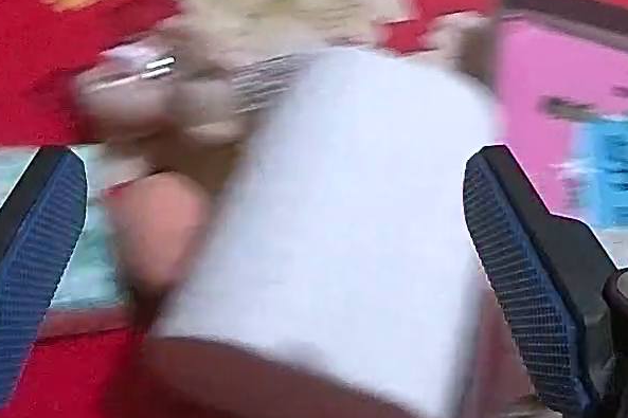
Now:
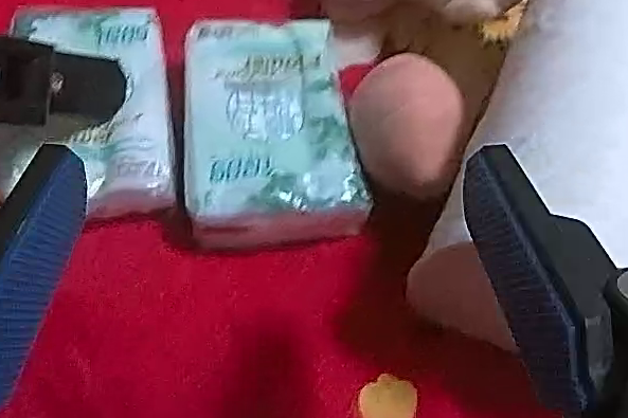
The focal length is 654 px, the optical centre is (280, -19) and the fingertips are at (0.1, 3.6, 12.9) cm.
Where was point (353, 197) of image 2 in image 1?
[113, 296]
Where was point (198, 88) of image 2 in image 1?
out of view
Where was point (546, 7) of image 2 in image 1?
[260, 136]
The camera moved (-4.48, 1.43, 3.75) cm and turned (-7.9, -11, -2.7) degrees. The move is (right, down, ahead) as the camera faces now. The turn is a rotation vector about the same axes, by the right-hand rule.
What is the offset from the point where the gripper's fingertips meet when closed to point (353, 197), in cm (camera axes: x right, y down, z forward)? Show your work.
Match in image 1: (113, 296)
Lens distortion: too large to triangulate
Estimated depth: about 18.1 cm
Right of the camera: about 2.1 cm
Down from the camera: about 6.2 cm
From the fingertips = (right, down, depth) - fingertips = (2.1, 6.2, 18.1) - (0.1, 3.6, 12.9) = (2.0, 2.6, 5.2) cm
Between the fingers? no
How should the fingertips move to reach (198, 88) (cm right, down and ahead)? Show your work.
Match in image 1: out of view, so can't triangulate
Estimated depth: about 20.5 cm
Right of the camera = (x - centre x) * depth / focal length = (198 - 280) * 20.5 / 654 = -2.6 cm
Down from the camera = (y - centre y) * depth / focal length = (88 - (-19)) * 20.5 / 654 = 3.4 cm
From the fingertips = (right, down, depth) - fingertips = (-2.6, 3.4, 20.5) - (0.1, 3.6, 12.9) = (-2.7, -0.2, 7.6) cm
Between the fingers? no
